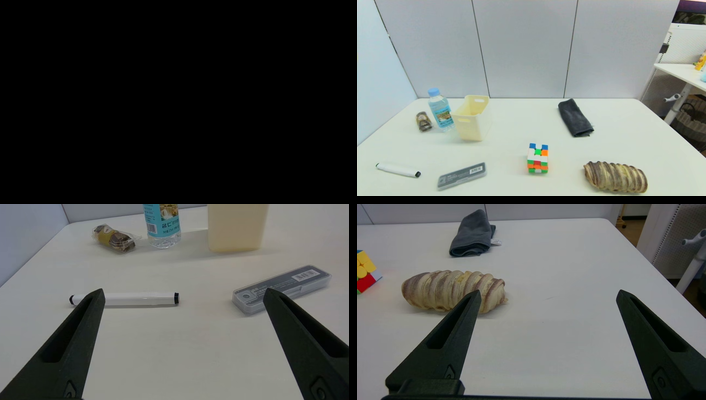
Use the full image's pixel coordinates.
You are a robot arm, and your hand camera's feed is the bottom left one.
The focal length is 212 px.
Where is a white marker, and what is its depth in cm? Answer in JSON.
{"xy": [124, 299], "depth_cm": 28.2}
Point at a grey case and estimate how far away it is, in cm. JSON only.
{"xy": [282, 284], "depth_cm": 26.1}
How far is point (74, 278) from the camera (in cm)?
36.5
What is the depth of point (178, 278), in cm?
32.6
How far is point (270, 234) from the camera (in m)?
0.405
